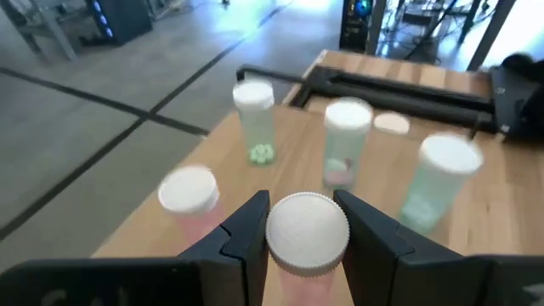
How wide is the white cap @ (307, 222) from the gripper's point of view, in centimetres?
2.5 cm
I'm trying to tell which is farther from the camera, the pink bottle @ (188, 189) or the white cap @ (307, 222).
The pink bottle
